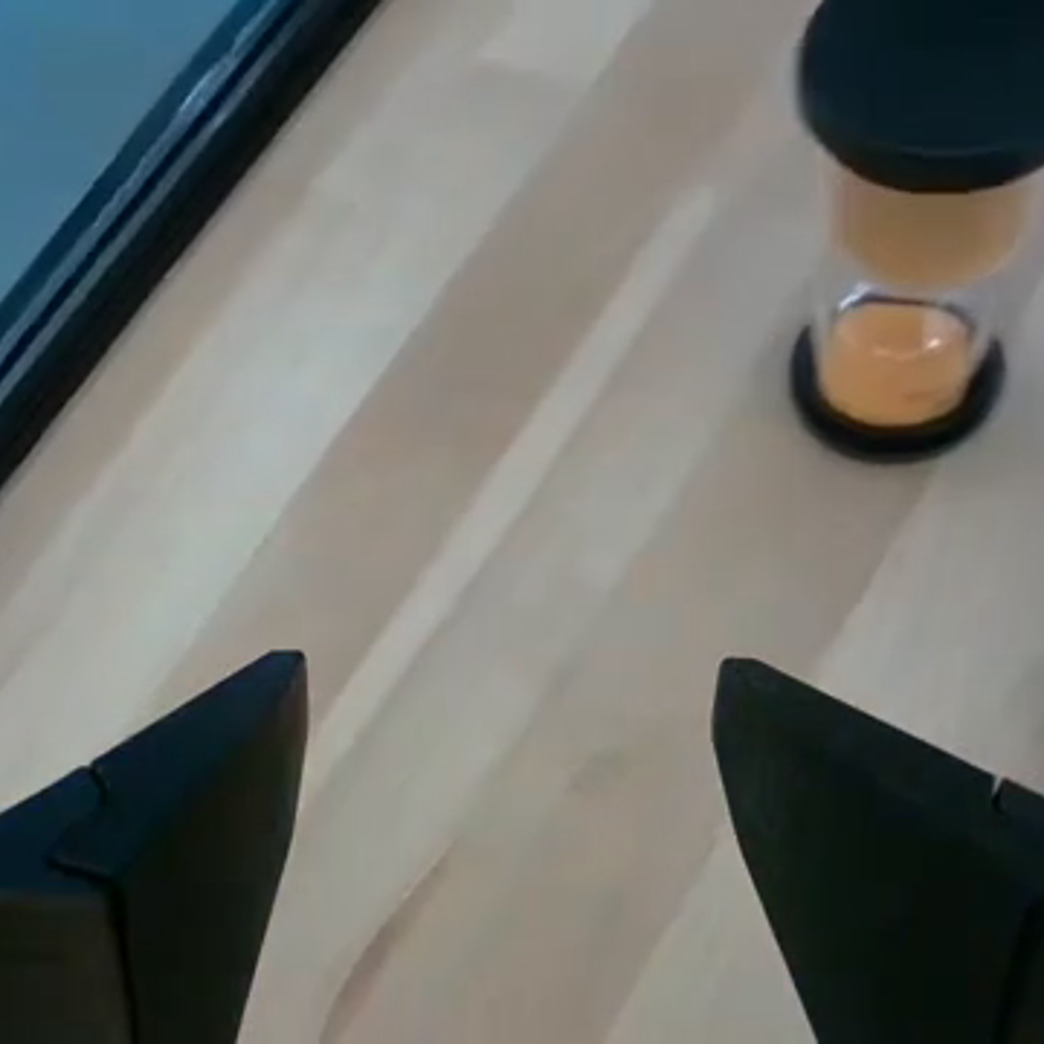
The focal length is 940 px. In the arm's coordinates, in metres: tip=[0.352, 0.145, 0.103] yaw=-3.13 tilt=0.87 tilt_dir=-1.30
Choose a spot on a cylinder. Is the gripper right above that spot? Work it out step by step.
Cylinder: pixel (923, 236)
Where the gripper would land: (621, 846)
Offset right in the image ≈ 0.068 m
Offset up in the image ≈ 0.081 m
Image right, in the arm's axes = (cos(yaw), sin(yaw)) = (cos(-3.13), sin(-3.13)) = (-1.000, -0.012)
Image up, in the arm's axes = (-sin(yaw), cos(yaw)) = (0.012, -1.000)
Move = offset right × image right + offset up × image up = 0.068 × (-1.000, -0.012) + 0.081 × (0.012, -1.000) = (-0.067, -0.082) m
Goal = tip + move = (0.352, 0.145) + (-0.067, -0.082) = (0.285, 0.063) m
Distance to move = √((-0.067)² + (-0.082)²) = 0.106 m
Lined up (within 0.02 m)? 0.106 ≥ 0.02, so no
